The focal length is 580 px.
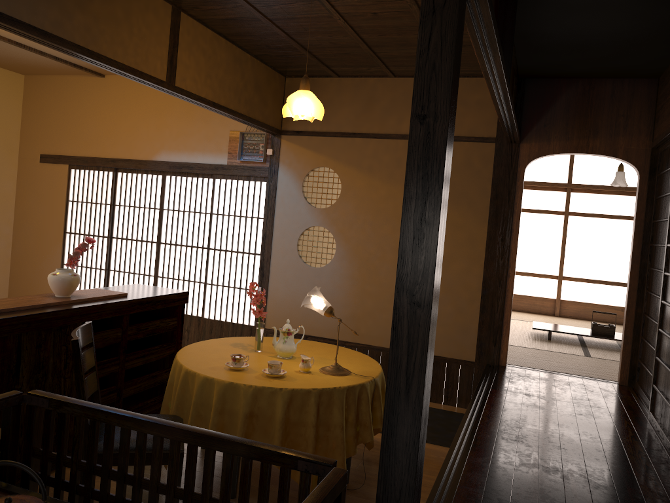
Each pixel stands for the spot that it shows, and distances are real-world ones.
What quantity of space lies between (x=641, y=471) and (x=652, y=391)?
3.59ft

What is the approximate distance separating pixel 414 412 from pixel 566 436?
2.38 metres

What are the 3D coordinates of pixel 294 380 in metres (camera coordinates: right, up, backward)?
(-0.23, -0.82, -3.25)

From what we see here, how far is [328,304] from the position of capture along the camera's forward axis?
7.82m

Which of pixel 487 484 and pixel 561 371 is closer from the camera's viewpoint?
pixel 487 484

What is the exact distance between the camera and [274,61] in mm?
5419

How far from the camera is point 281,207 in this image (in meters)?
5.97

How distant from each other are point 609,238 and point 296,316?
934 centimetres

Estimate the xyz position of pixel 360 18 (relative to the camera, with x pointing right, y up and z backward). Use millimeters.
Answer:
(183, 1524, -4097)

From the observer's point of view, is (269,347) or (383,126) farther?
(383,126)

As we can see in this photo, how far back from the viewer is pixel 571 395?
4439mm

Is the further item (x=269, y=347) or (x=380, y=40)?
(x=380, y=40)

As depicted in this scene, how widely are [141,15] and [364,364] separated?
2.73 metres

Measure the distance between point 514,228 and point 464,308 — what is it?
2.81 ft

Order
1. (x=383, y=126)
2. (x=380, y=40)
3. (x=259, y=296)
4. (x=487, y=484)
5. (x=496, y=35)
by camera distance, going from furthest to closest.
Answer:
(x=383, y=126) > (x=380, y=40) > (x=259, y=296) > (x=487, y=484) > (x=496, y=35)

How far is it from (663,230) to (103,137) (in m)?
5.80

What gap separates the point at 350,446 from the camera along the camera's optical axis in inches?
129

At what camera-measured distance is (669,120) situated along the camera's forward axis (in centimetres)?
424

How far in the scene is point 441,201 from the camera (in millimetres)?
1540

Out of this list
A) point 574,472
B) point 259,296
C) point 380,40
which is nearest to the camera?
point 574,472

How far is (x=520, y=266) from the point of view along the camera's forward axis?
13131 millimetres

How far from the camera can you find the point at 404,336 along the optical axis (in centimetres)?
157

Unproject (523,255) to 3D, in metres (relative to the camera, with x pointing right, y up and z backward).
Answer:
(4.26, -0.46, -13.12)
